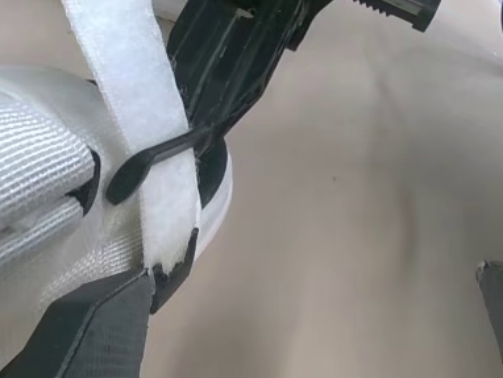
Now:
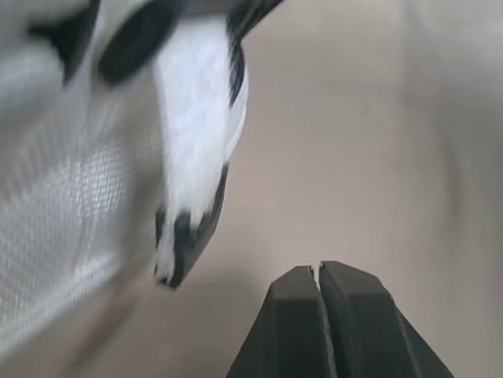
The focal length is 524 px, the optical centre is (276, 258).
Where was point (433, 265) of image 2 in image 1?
[385, 301]
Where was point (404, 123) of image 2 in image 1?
[369, 184]
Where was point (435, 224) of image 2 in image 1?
[390, 268]
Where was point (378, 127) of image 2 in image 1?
[345, 190]
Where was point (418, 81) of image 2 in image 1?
[384, 145]
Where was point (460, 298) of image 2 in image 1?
[406, 327]
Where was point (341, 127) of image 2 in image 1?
[312, 194]
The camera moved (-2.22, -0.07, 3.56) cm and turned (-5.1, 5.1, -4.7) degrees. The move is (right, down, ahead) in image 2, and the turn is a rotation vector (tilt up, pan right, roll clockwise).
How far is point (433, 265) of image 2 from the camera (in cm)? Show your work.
In image 1: (385, 301)
Lens distortion: small
With the camera's turn undone = (385, 301) rotated by (5.1, -5.1, 4.7) degrees = (335, 261)
Shift in x = 335 - 433 = -98 px
Pixels from centre = 335 - 276 = 59 px
Depth = (focal length × move right - pixels from centre × move ahead) / shift = (524 × (-2.22) - 59 × 3.56) / (-98) = (-1163.28 - 210.04) / (-98) = -1373.32 / (-98) = 14.0 cm
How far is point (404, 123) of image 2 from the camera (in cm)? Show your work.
In image 1: (369, 184)
Lens distortion: small
With the camera's turn undone = (369, 184) rotated by (5.1, -5.1, 4.7) degrees = (330, 143)
Shift in x = 330 - 404 = -74 px
Pixels from centre = 330 - 276 = 54 px
Depth = (focal length × move right - pixels from centre × move ahead) / shift = (524 × (-2.22) - 54 × 3.56) / (-74) = (-1163.28 - 192.24) / (-74) = -1355.52 / (-74) = 18.3 cm
